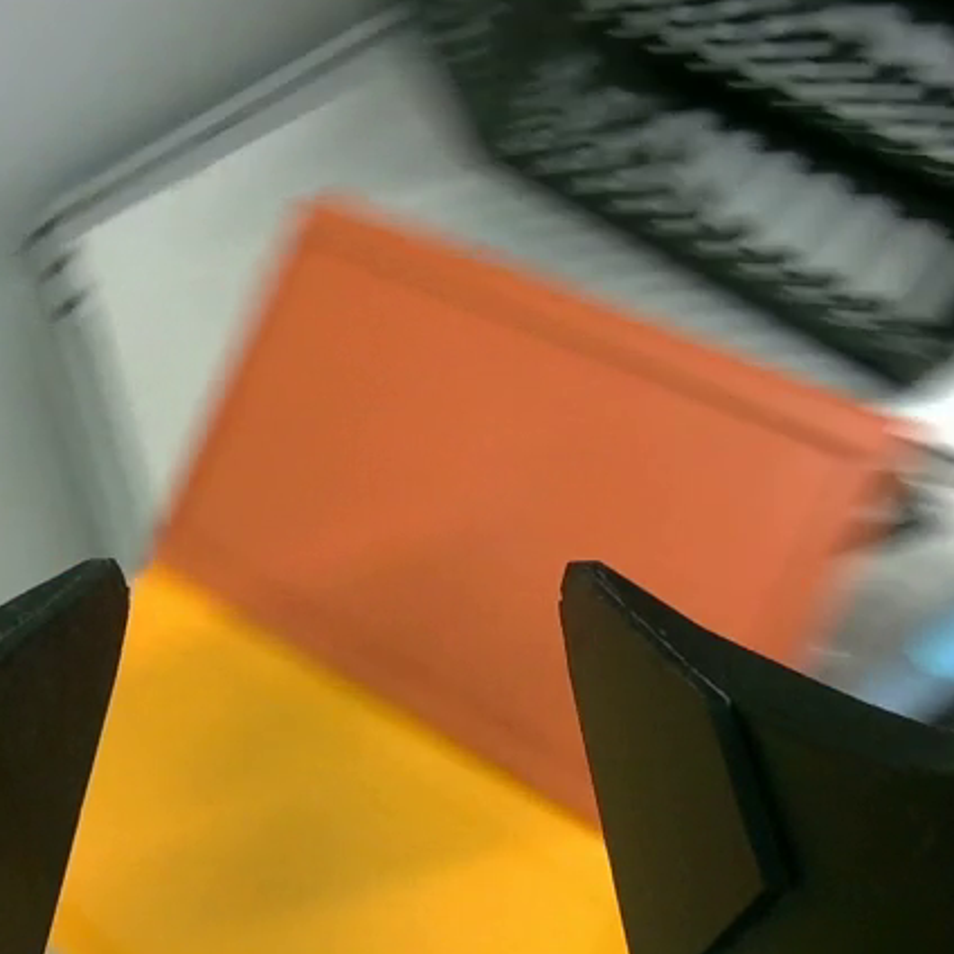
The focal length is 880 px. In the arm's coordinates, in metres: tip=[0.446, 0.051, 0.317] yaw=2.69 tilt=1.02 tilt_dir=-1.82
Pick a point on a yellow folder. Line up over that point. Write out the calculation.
Yellow folder: pixel (325, 833)
Where the gripper would land: (507, 573)
Gap right in the image: about -0.070 m
Gap up in the image: about -0.095 m
Image right, in the arm's axes = (cos(yaw), sin(yaw)) = (cos(2.69), sin(2.69)) = (-0.900, 0.436)
Image up, in the arm's axes = (-sin(yaw), cos(yaw)) = (-0.436, -0.900)
Move = gap right * image right + gap up * image up = -0.070 * (-0.900, 0.436) + (-0.095) * (-0.436, -0.900) = (0.104, 0.055) m
New position = tip + move = (0.446, 0.051) + (0.104, 0.055) = (0.550, 0.106) m
Distance to move = sqrt(0.104^2 + 0.055^2) = 0.118 m
Lined up already (within 0.02 m)? 0.118 >= 0.02, so no
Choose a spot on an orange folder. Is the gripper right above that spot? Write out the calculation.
Orange folder: pixel (529, 473)
Where the gripper would land: (507, 573)
Gap right in the image: about 0.009 m
Gap up in the image: about 0.034 m
Image right, in the arm's axes = (cos(yaw), sin(yaw)) = (cos(2.69), sin(2.69)) = (-0.900, 0.436)
Image up, in the arm's axes = (-sin(yaw), cos(yaw)) = (-0.436, -0.900)
Move = gap right * image right + gap up * image up = 0.009 * (-0.900, 0.436) + 0.034 * (-0.436, -0.900) = (-0.023, -0.027) m
New position = tip + move = (0.446, 0.051) + (-0.023, -0.027) = (0.423, 0.024) m
Distance to move = sqrt((-0.023)^2 + (-0.027)^2) = 0.035 m
Lined up (within 0.02 m)? 0.035 >= 0.02, so no
